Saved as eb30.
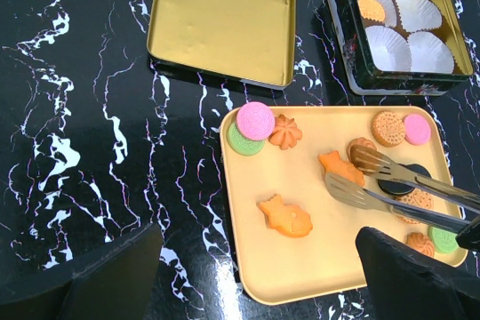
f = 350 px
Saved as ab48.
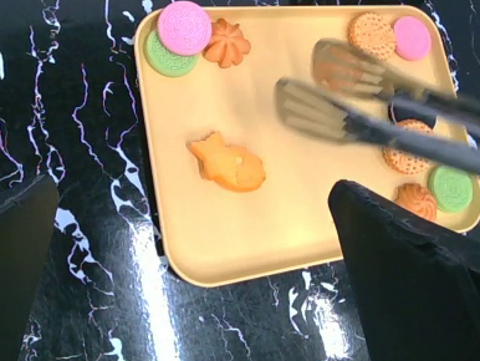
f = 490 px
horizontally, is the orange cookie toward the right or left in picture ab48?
right
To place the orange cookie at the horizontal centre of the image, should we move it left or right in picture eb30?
left
